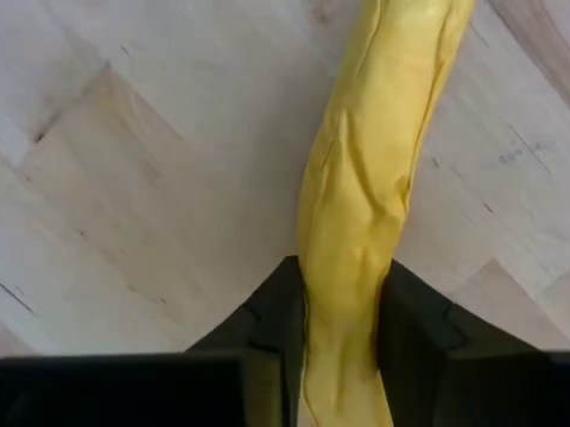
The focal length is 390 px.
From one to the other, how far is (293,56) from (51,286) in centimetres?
10.8

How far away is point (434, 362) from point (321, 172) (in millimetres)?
47

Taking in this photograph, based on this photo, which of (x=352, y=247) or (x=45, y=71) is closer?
(x=352, y=247)

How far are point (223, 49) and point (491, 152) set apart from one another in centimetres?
8.3

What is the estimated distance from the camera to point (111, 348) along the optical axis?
0.448 feet

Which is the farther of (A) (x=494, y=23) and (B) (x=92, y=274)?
(B) (x=92, y=274)

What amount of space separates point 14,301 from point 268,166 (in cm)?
9.8

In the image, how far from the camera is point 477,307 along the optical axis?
0.401ft

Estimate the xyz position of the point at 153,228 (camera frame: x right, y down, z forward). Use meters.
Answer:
(-0.041, 0.005, 0.125)

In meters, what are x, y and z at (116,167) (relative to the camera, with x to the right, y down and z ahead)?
(-0.051, -0.014, 0.121)

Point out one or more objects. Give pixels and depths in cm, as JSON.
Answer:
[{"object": "banana", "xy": [374, 178], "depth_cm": 8.6}]

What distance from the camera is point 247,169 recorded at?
0.387ft

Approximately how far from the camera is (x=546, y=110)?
107mm

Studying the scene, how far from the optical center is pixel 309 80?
0.363 feet

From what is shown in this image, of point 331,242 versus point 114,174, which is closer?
point 331,242

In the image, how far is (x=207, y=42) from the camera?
111 millimetres

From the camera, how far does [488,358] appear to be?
4.7cm

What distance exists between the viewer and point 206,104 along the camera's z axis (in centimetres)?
11.5
